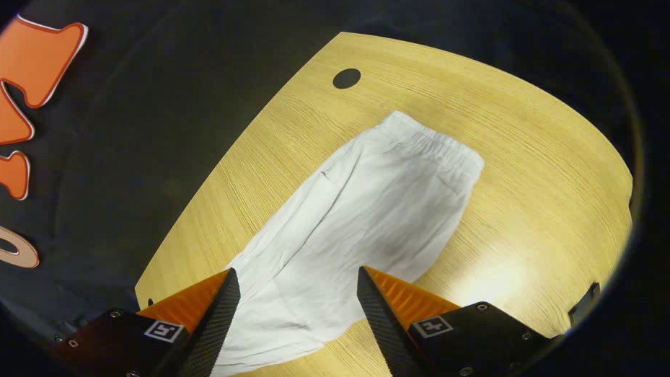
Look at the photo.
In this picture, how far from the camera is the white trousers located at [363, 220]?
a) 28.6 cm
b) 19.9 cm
a
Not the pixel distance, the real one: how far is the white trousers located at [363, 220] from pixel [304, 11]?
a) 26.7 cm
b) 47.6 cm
b
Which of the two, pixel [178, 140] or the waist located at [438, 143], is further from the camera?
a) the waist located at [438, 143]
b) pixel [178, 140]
b
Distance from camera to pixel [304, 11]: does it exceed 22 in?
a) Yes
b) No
b
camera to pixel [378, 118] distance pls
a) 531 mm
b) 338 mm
b
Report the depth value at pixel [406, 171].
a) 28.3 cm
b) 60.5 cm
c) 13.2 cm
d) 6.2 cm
a
